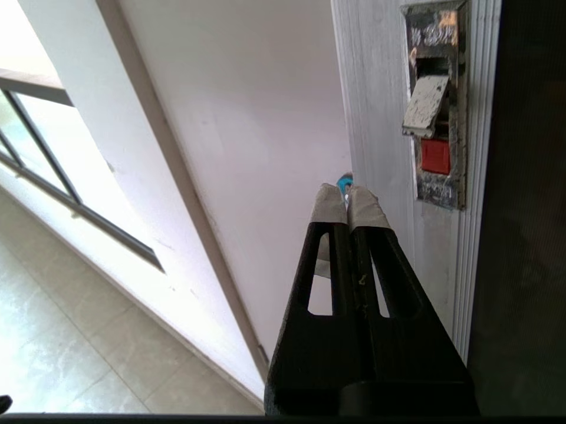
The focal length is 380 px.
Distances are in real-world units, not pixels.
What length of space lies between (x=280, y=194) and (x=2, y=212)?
3.879m

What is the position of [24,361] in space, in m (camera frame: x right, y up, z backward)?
(-1.364, -0.796, -2.119)

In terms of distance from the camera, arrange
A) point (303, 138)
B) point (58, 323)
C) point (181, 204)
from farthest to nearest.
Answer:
point (58, 323) → point (181, 204) → point (303, 138)

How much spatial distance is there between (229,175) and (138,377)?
57.69 inches

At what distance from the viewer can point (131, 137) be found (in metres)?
0.906

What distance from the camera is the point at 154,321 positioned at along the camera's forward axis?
2078mm

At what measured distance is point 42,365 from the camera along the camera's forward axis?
6.755 ft

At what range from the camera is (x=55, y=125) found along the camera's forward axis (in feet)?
5.323

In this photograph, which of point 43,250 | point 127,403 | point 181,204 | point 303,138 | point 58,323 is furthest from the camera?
point 43,250

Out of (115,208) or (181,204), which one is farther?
(115,208)

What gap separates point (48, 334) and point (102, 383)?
0.613 m

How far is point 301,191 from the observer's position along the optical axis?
0.625 m

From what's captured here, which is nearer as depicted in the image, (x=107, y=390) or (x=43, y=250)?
(x=107, y=390)

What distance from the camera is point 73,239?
2578 mm

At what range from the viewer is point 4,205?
374.0cm

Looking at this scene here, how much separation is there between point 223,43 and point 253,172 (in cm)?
21.9

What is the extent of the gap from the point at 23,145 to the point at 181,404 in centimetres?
183.7

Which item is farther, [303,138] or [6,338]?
[6,338]

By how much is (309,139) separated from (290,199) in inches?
5.57

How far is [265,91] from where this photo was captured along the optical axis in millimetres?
553

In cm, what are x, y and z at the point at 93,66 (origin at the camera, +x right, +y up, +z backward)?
(-40.1, 31.1, -84.4)

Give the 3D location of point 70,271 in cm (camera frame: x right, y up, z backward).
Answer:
(-140.6, -39.5, -264.6)

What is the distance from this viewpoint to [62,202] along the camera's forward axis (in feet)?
7.558
